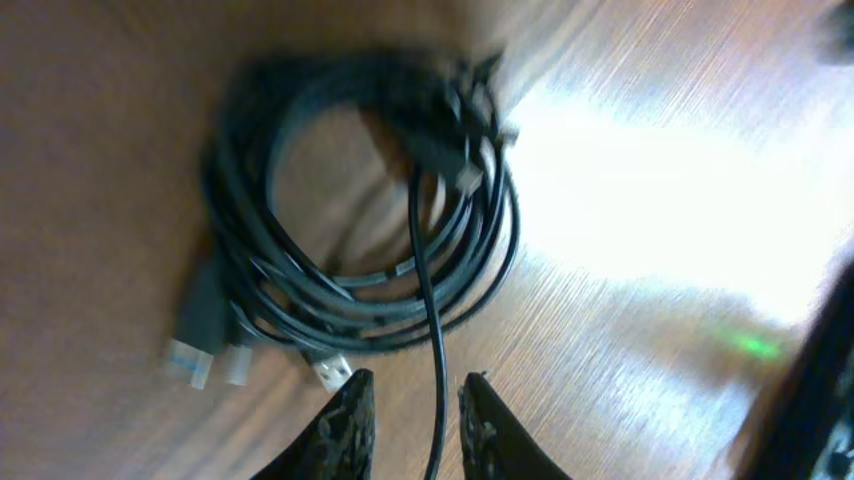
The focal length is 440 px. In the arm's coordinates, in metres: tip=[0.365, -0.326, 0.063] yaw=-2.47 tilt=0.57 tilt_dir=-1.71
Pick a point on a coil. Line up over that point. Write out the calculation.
Coil: at (360, 314)
Going straight down, the gripper lands at: (349, 322)
Offset right in the picture ≈ 0.004 m
Offset up in the picture ≈ 0.003 m
Picture right, in the arm's axes = (cos(yaw), sin(yaw)) = (cos(-2.47), sin(-2.47)) = (-0.783, -0.622)
Picture up, in the arm's axes = (-sin(yaw), cos(yaw)) = (0.622, -0.783)
Move = offset right * picture right + offset up * picture up = 0.004 * (-0.783, -0.622) + 0.003 * (0.622, -0.783) = (-0.001, -0.005) m
Target = tip + move = (0.365, -0.326) + (-0.001, -0.005) = (0.364, -0.331) m
Distance to move = sqrt((-0.001)^2 + (-0.005)^2) = 0.005 m
Lined up before the move (within 0.02 m)? 0.005 < 0.02, so yes
